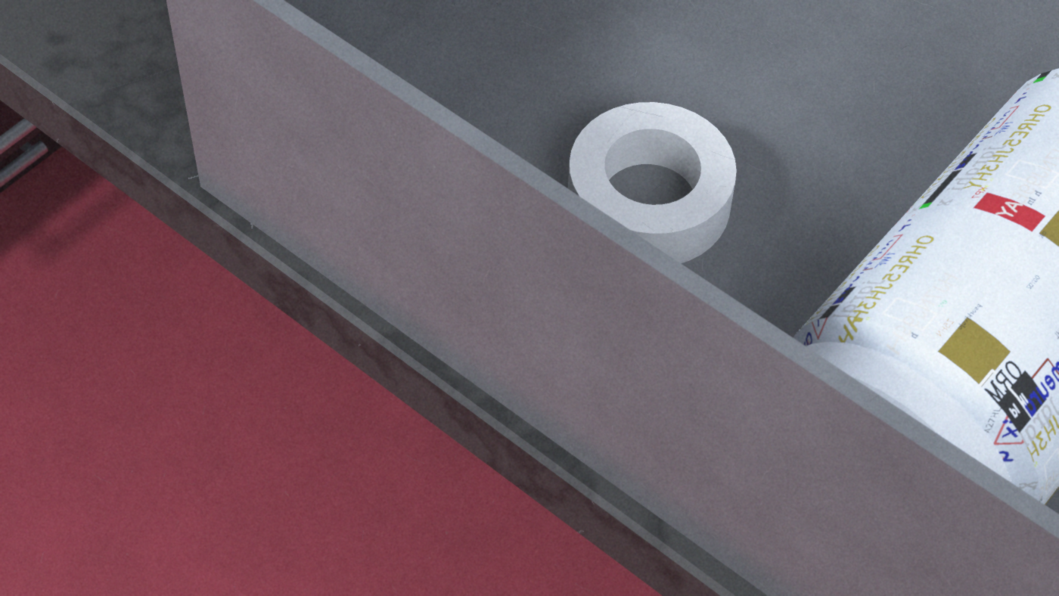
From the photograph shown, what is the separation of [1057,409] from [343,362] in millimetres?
1128

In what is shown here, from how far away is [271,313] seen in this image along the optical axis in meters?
1.672

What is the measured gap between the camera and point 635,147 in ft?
2.250

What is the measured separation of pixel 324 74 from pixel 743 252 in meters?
0.169

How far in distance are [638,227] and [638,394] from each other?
3.68 inches

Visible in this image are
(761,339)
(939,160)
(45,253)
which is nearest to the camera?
(761,339)

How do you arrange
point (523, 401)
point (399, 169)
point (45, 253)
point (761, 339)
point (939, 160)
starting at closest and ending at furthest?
point (761, 339), point (399, 169), point (523, 401), point (939, 160), point (45, 253)

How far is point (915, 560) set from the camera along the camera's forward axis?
1.753ft

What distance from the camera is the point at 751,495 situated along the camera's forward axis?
1.874ft

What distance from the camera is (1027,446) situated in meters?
0.552

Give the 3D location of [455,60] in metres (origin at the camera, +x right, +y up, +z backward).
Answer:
(-0.026, 0.084, -0.719)

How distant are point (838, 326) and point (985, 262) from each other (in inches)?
1.76

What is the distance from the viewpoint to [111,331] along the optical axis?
65.31 inches

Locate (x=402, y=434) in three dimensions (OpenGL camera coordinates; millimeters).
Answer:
(-101, -108, -1609)

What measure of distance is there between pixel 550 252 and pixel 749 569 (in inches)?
4.73

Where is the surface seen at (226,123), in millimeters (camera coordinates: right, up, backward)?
(-96, 55, -641)

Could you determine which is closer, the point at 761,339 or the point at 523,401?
the point at 761,339

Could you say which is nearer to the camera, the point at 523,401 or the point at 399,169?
the point at 399,169

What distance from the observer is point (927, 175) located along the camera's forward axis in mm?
694

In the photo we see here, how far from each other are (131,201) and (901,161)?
3.738ft

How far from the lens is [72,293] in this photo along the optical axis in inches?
66.13

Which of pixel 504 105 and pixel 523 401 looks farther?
pixel 504 105

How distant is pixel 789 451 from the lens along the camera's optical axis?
0.541 m
